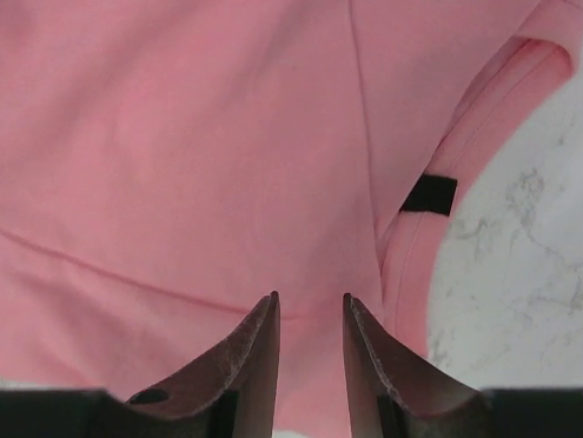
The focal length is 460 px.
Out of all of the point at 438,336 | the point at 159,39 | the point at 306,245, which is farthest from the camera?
the point at 438,336

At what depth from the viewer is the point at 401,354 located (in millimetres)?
92

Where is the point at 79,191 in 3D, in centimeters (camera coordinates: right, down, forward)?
(-8.4, -1.1, 18.8)

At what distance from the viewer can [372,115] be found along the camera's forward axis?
0.568 feet

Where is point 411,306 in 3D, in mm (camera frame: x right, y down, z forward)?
(53, 39, 200)

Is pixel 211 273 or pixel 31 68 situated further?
pixel 211 273

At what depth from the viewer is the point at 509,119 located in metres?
0.180

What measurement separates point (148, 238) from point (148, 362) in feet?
0.190

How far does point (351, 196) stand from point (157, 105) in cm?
8.1

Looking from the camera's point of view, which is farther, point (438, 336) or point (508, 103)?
point (438, 336)

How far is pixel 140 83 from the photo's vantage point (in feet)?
0.569

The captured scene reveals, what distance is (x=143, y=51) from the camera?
16.9 centimetres

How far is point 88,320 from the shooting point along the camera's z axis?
0.664 feet

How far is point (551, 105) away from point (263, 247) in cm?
13.3

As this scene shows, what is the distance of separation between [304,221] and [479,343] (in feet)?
0.366

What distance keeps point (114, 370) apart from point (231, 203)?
95 millimetres

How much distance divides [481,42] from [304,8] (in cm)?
6.6

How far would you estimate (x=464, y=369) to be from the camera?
0.736 ft

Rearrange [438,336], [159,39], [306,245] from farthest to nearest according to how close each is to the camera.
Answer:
1. [438,336]
2. [306,245]
3. [159,39]

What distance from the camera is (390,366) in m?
0.085

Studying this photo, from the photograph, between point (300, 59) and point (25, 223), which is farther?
point (25, 223)

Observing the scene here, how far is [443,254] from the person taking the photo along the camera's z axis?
202 millimetres

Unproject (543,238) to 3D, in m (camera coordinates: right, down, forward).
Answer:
(0.116, 0.009, 0.205)
